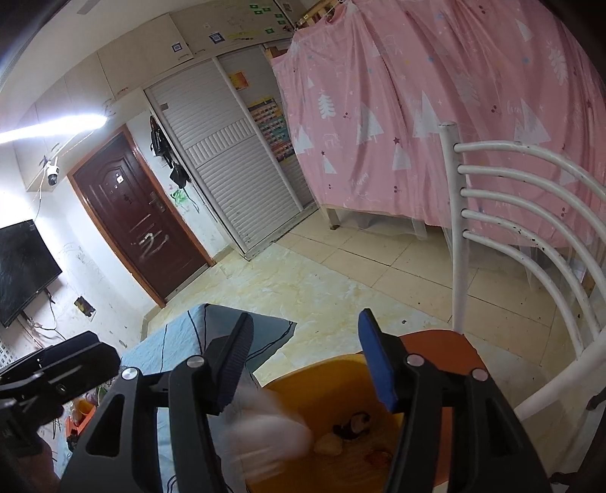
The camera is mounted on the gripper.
How far is the point at 220,92 from where the picture was taken? ~1.67 meters
Which is more close to camera, the point at 236,286 or the point at 165,272? The point at 236,286
distance from camera to the point at 242,267? ~2.25 meters
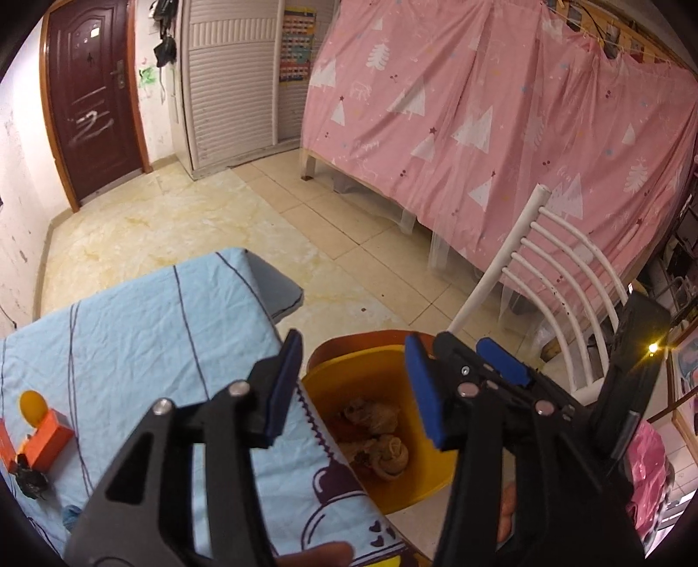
How far is the point at 494,91 from where the picture was taken? ~0.83 meters
Which is more close to camera, the point at 172,242 or the point at 316,341? The point at 316,341
distance from camera to the point at 487,191? ~1.01 meters
